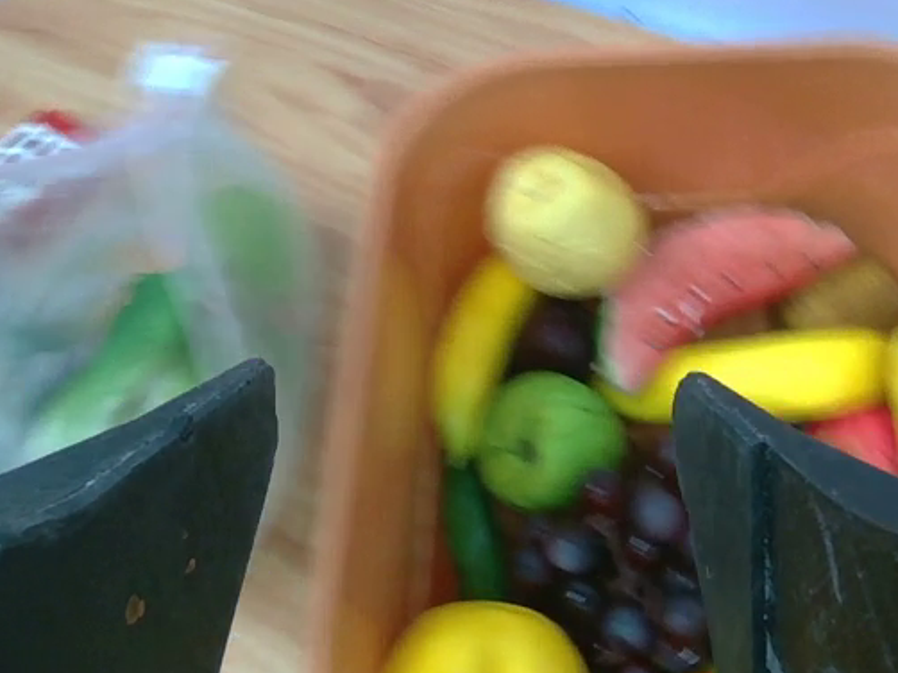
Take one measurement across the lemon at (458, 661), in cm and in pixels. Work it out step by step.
Real size ~ 7.2 cm
Edges: (389, 661), (582, 661)
Size in the image = 582 - 389 = 193 px
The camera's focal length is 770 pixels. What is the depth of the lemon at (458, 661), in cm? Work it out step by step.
Distance = focal length * real size / size in the image = 770 * 7.2 / 193 = 28.7 cm
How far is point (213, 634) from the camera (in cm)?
11.7
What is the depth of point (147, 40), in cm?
62.7
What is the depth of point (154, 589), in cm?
9.7
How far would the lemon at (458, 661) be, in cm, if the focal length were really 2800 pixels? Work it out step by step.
Distance = focal length * real size / size in the image = 2800 * 7.2 / 193 = 104.5 cm
